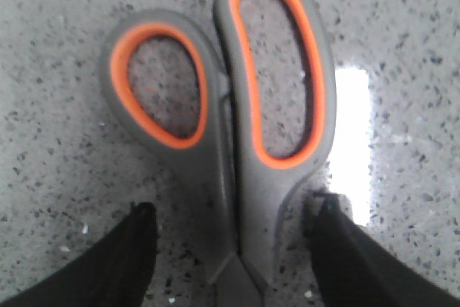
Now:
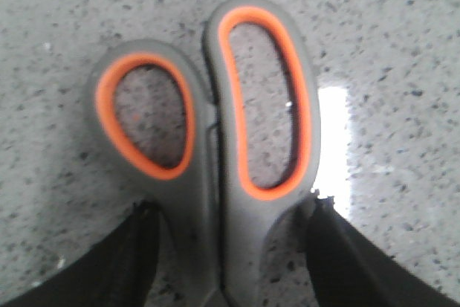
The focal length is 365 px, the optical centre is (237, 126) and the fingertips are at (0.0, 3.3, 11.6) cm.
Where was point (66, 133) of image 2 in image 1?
[84, 105]
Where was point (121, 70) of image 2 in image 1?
[134, 42]
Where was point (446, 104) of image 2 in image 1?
out of view
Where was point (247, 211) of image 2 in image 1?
[262, 180]
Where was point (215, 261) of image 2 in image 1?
[231, 227]
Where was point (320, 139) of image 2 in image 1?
[335, 108]
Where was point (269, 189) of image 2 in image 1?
[284, 159]
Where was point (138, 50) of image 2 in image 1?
[150, 21]
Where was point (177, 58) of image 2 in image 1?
[188, 28]
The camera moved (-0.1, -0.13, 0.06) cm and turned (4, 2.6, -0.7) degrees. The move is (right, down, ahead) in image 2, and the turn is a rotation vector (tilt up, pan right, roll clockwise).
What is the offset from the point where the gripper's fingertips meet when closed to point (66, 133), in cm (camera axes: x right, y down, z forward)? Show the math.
Match in image 1: (84, 105)
Lens distortion: small
Without the rotation = (84, 105) rotated by (-4, -2.6, 0.7) degrees = (65, 128)
Shift in y = 128 − 133 = -5 px, too small to triangulate
Estimated depth ≈ 12.9 cm
Right of the camera = (x − centre x) × depth ÷ focal length = (66 − 237) × 12.9 ÷ 365 = -6.0 cm
Down from the camera = (y − centre y) × depth ÷ focal length = (133 − 126) × 12.9 ÷ 365 = 0.2 cm
From the fingertips = (right, down, depth) − fingertips = (-6.0, 0.2, 12.9) − (0.0, 3.3, 11.6) = (-6.0, -3.1, 1.3) cm
Between the fingers? no
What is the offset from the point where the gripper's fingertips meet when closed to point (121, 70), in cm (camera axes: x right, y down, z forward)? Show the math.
Match in image 1: (134, 42)
Lens distortion: small
Without the rotation = (134, 42) rotated by (-4, -2.6, 0.7) degrees = (118, 66)
Shift in y = 66 − 70 = -4 px, too small to triangulate
Estimated depth ≈ 12.4 cm
Right of the camera = (x − centre x) × depth ÷ focal length = (121 − 237) × 12.4 ÷ 365 = -3.9 cm
Down from the camera = (y − centre y) × depth ÷ focal length = (70 − 126) × 12.4 ÷ 365 = -1.9 cm
From the fingertips = (right, down, depth) − fingertips = (-3.9, -1.9, 12.4) − (0.0, 3.3, 11.6) = (-3.9, -5.2, 0.8) cm
Between the fingers? no
